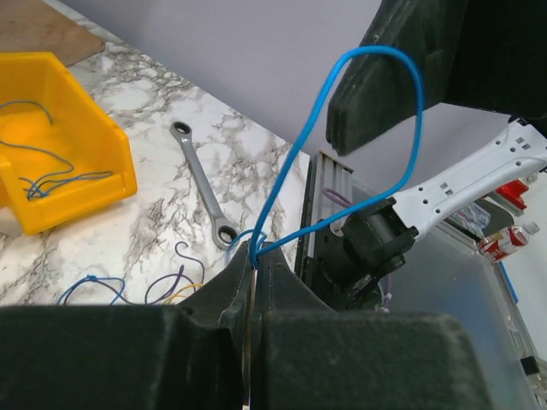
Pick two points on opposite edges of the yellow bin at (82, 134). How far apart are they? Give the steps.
Physical size ≈ 13.8 cm
Edges: (6, 143), (127, 143)
Apparent size = 127 - 6 = 121 px
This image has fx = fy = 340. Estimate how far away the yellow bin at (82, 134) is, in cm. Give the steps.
Distance from the camera = focal length × physical size / apparent size = 340 × 13.8 / 121 = 38.8 cm
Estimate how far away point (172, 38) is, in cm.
61.4
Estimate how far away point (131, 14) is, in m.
0.597
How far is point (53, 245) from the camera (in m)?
0.330
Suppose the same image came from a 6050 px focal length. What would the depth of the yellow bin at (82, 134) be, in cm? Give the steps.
Distance from the camera = focal length × physical size / apparent size = 6050 × 13.8 / 121 = 690.0 cm
